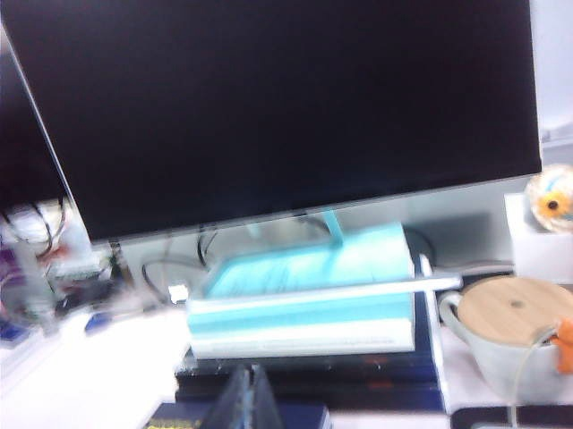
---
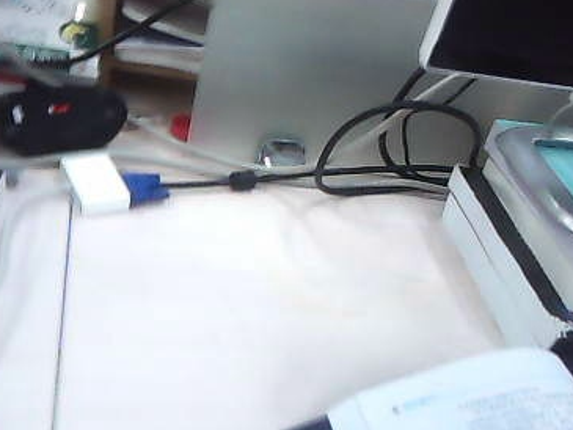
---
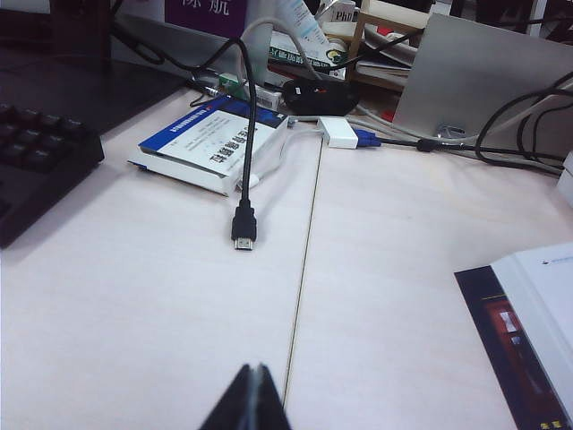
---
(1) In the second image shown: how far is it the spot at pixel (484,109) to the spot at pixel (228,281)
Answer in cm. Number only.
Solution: 27.8
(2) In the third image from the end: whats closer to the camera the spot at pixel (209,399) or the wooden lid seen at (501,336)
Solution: wooden lid seen at (501,336)
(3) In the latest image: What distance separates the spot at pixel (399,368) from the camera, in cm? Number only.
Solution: 27.0
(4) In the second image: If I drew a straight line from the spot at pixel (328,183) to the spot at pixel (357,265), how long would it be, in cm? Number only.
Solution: 11.5
